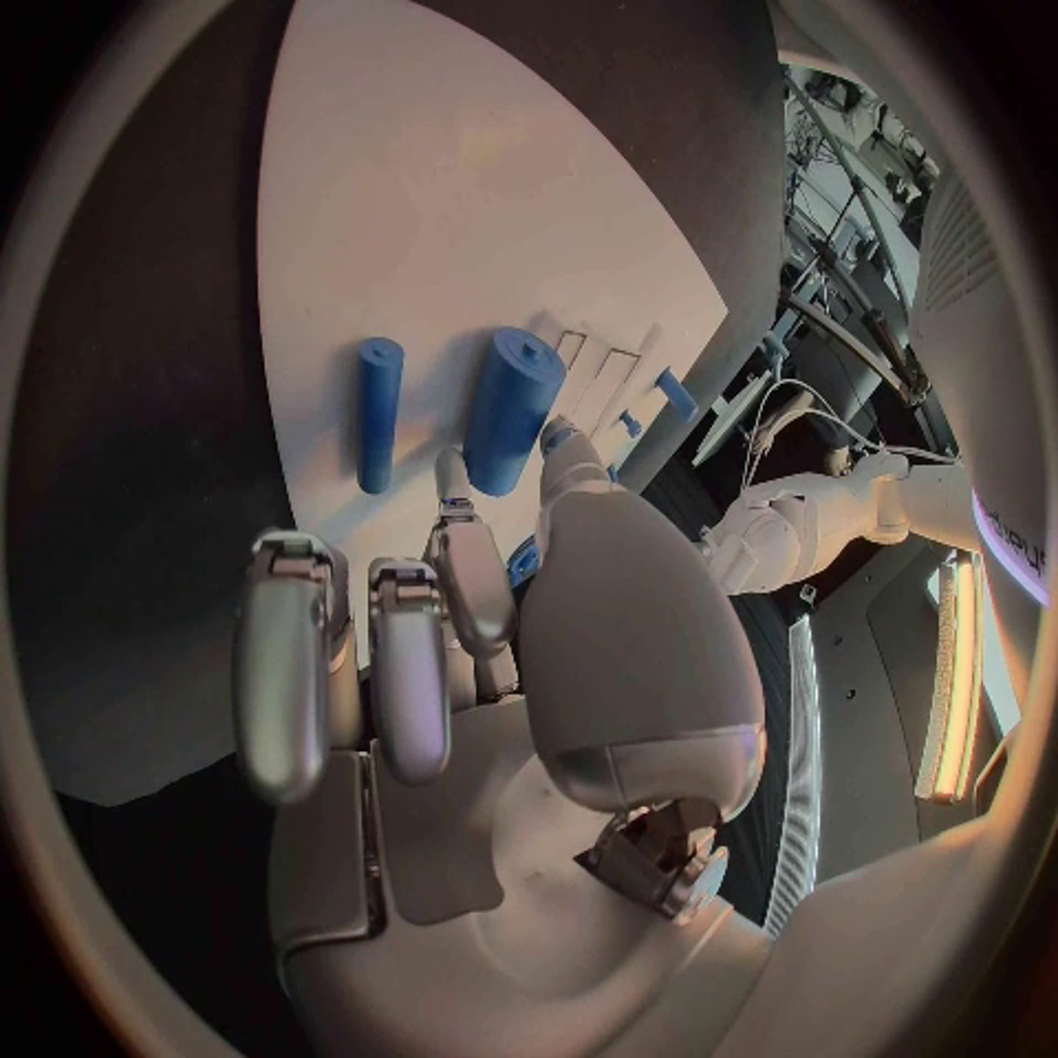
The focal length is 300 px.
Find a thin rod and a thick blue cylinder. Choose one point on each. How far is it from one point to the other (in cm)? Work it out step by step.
Thin rod: pixel (378, 411), depth ~ 8.7 cm
Thick blue cylinder: pixel (512, 406), depth ~ 11.2 cm
Difference in the image plane ~ 4.4 cm
Depth difference = 11.2 - 8.7 = 2.5 cm
Distance = sqrt(difference in the image plane**2 + depth difference**2) = sqrt(4.4**2 + 2.5**2) = 5.1 cm
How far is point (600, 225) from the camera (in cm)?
10.3
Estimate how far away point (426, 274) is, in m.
0.080
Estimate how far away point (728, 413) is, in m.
1.441
